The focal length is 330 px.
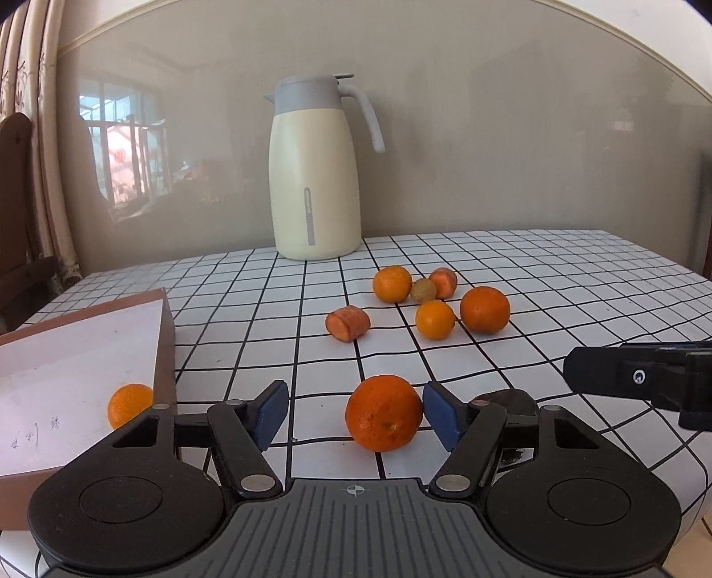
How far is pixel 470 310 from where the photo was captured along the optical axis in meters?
0.251

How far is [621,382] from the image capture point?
0.297ft

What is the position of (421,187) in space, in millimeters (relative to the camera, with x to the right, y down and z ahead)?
(118, -215, 564)

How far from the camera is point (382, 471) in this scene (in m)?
0.150

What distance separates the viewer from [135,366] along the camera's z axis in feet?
0.760

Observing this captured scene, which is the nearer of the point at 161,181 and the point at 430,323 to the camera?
the point at 430,323

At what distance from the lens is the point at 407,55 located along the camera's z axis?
18.13 inches

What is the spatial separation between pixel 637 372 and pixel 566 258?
41.6 cm

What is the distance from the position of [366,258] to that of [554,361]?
29.5 cm

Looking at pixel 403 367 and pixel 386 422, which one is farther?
pixel 403 367

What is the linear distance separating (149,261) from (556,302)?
2.216 feet

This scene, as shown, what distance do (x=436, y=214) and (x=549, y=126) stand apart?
0.325 meters

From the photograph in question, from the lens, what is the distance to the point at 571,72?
471mm

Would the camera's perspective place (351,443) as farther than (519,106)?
No

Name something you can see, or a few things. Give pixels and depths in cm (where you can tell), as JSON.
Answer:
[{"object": "shallow brown cardboard box", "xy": [166, 338]}, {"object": "round orange mandarin", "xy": [384, 412], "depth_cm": 14.8}]

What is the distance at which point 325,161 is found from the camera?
1.347ft

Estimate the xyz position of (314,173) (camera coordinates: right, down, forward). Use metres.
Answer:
(-0.054, -0.176, 0.410)

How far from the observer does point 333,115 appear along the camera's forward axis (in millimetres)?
395
